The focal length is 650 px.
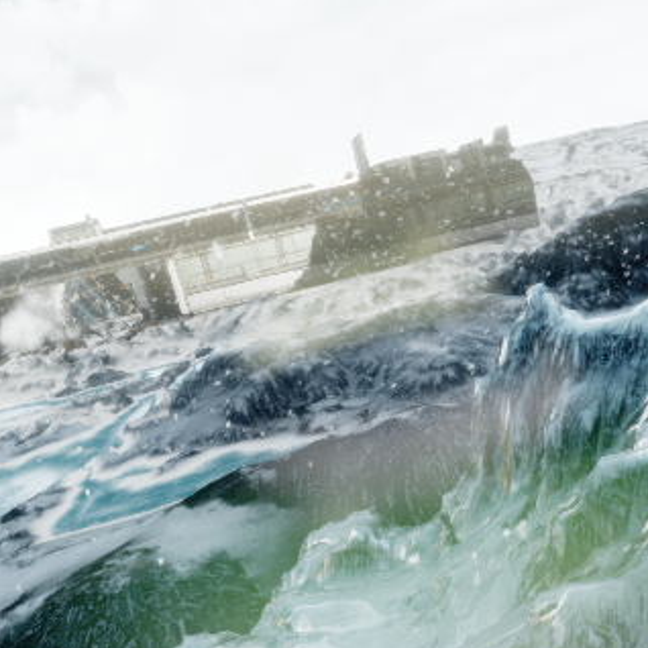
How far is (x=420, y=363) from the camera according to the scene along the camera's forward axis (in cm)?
1468

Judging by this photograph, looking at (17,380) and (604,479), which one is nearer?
(604,479)

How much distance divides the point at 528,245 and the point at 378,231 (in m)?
7.37

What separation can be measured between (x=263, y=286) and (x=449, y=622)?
2819cm

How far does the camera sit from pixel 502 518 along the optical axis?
510 cm

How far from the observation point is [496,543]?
4912mm

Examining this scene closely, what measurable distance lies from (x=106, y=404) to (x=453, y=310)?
36.2 feet

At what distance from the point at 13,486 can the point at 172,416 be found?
4112mm

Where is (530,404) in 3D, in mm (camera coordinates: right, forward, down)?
(1751, 5294, 685)

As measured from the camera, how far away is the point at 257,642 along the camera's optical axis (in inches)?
245

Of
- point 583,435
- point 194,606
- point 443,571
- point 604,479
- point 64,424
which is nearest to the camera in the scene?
point 604,479

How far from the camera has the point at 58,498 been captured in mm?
14083

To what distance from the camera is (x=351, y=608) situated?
6.09 m

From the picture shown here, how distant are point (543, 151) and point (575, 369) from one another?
5585cm

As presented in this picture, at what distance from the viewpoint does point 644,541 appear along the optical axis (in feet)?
11.1

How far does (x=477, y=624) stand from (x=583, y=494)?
1306 millimetres

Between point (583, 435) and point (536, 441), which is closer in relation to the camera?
point (583, 435)

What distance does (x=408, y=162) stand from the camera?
1335 inches

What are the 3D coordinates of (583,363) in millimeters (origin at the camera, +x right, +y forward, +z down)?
(2046, 4913, 319)

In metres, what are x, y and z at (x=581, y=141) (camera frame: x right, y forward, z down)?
(22.84, 56.40, -15.90)

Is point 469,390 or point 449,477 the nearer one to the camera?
point 449,477

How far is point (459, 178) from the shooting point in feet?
109

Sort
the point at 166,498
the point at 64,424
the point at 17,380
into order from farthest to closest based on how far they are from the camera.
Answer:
the point at 17,380
the point at 64,424
the point at 166,498
